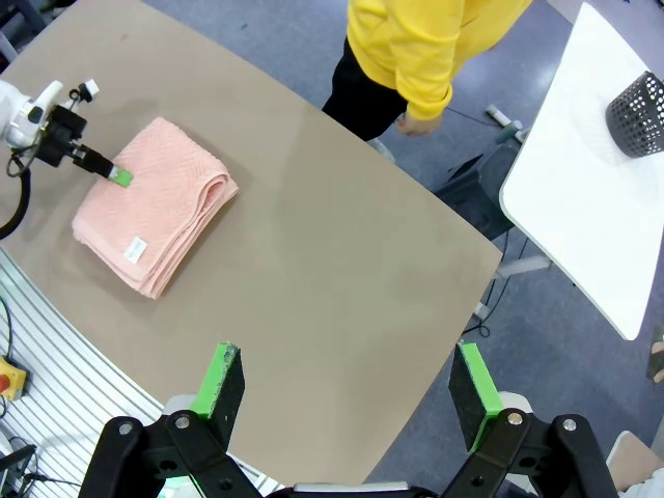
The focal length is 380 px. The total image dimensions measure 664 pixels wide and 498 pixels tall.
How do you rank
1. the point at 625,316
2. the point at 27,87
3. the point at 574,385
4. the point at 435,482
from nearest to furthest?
the point at 27,87, the point at 625,316, the point at 435,482, the point at 574,385

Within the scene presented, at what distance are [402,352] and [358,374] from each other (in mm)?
87

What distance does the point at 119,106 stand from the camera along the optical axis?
620 millimetres

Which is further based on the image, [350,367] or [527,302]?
[527,302]

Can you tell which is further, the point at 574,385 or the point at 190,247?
the point at 574,385

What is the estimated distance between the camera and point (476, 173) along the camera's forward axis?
130.5 cm

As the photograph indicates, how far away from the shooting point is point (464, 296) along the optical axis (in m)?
0.68

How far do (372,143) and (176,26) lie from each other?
3.654ft

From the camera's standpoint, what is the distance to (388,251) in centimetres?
66.9

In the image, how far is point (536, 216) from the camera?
29.81 inches

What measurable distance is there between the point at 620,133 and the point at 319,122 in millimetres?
892

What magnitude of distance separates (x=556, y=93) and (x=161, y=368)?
1145mm

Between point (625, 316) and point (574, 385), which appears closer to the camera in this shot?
point (625, 316)

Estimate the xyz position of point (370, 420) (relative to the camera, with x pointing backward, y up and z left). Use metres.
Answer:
(-0.614, -0.288, -0.066)

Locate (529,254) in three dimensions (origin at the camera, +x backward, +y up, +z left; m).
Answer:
(-1.720, 0.007, -0.990)

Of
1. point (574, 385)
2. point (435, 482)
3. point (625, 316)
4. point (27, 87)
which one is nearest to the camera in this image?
point (27, 87)

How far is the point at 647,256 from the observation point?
83.1 cm

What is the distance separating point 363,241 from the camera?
0.66m

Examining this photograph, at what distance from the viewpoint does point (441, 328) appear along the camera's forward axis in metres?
0.67

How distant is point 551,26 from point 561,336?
226.8 cm

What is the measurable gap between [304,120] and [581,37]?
3.518 ft

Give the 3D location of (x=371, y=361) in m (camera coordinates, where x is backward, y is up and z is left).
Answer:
(-0.632, -0.182, -0.067)

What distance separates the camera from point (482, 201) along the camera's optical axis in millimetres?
1305
